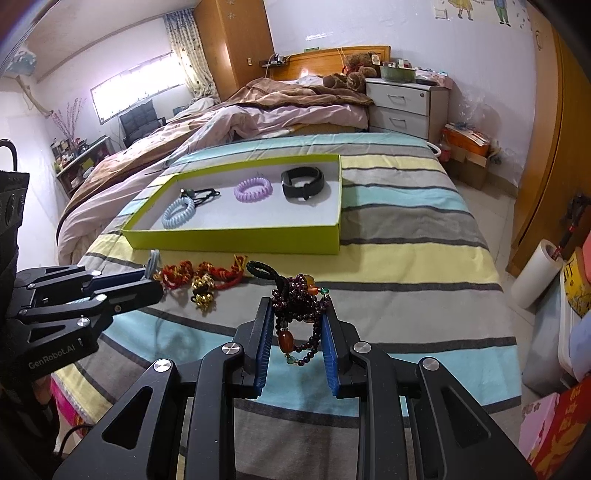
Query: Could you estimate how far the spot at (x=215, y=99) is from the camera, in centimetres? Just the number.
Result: 230.7
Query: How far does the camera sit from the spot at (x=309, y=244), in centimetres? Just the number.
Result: 19.7
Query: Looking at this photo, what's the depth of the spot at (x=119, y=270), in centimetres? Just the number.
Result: 23.9
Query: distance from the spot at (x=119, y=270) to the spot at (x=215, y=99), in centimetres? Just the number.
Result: 291.7
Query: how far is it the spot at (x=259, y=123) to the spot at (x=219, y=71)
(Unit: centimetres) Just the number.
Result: 200.9
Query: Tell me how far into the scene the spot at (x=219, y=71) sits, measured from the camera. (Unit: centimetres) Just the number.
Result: 199.6
